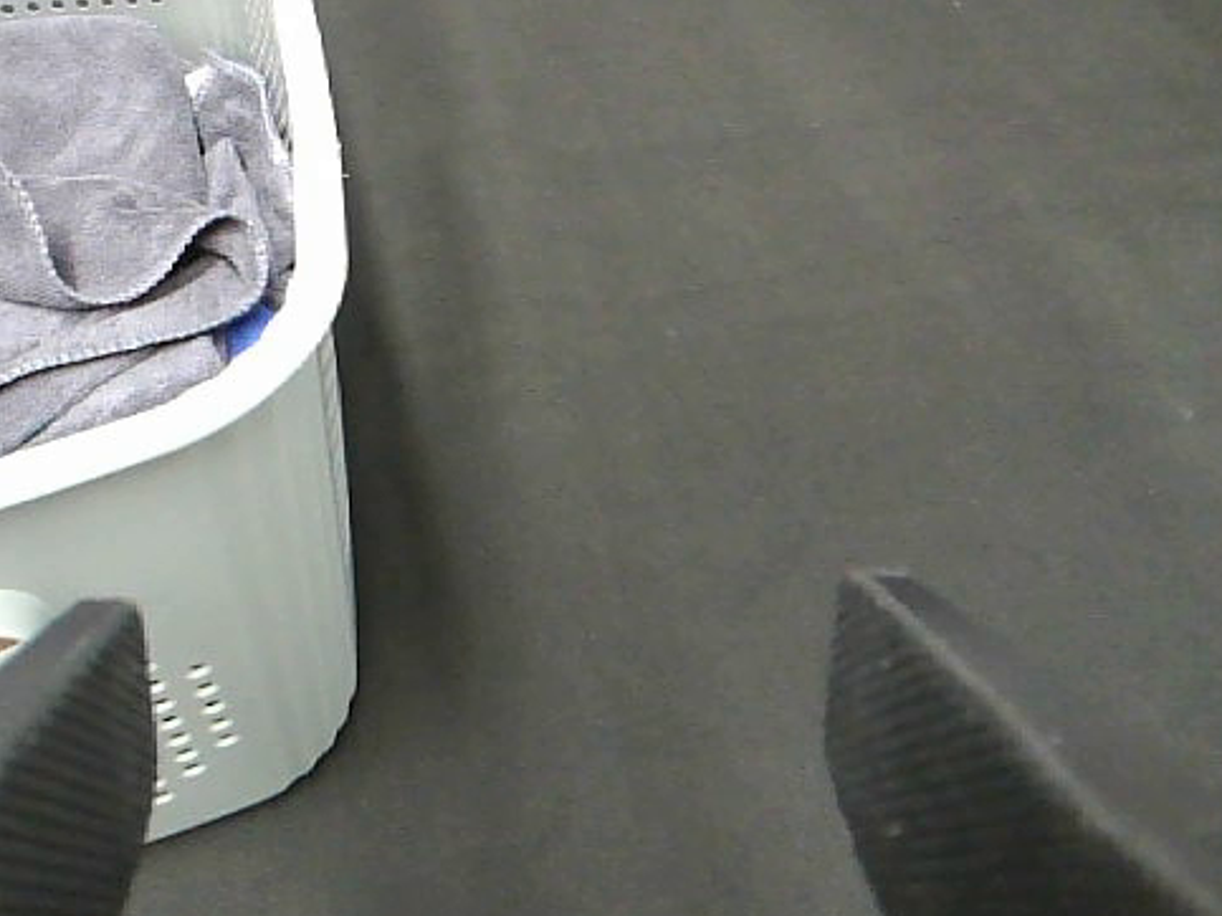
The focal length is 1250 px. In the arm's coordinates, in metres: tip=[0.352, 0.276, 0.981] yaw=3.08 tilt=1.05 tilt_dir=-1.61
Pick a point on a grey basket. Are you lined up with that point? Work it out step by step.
Grey basket: pixel (279, 479)
Going straight down, the gripper lands: below the picture
Offset right in the picture ≈ -0.040 m
Offset up in the picture ≈ 0.088 m
Picture right, in the arm's axes = (cos(yaw), sin(yaw)) = (cos(3.08), sin(3.08)) = (-0.998, 0.062)
Picture up, in the arm's axes = (-sin(yaw), cos(yaw)) = (-0.062, -0.998)
Move = offset right × picture right + offset up × picture up = -0.040 × (-0.998, 0.062) + 0.088 × (-0.062, -0.998) = (0.034, -0.090) m
Goal = tip + move = (0.352, 0.276) + (0.034, -0.090) = (0.386, 0.186) m
Distance to move = √(0.034² + (-0.090)²) = 0.096 m
Lined up (within 0.02 m)? 0.096 ≥ 0.02, so no
